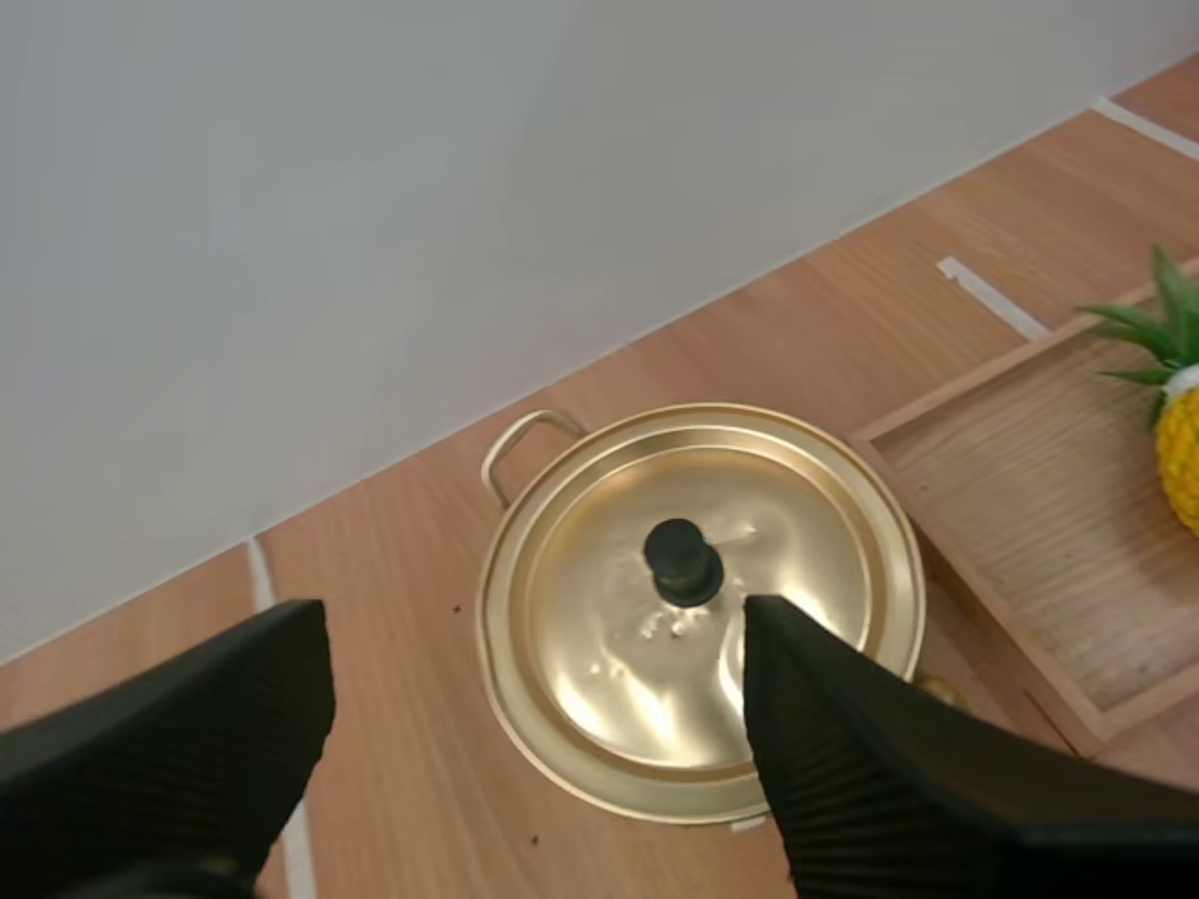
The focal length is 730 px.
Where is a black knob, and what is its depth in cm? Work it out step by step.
Pixel: (684, 559)
Edge pixels: (652, 578), (714, 547)
Size in the image = sqrt((714 - 652)^2 + (578 - 547)^2) = 69 px
Real size ≈ 2.5 cm
Depth = focal length * real size / size in the image = 730 * 2.5 / 69 = 26.4 cm
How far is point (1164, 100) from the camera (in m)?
0.464
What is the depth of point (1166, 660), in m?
0.278
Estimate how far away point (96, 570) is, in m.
0.420
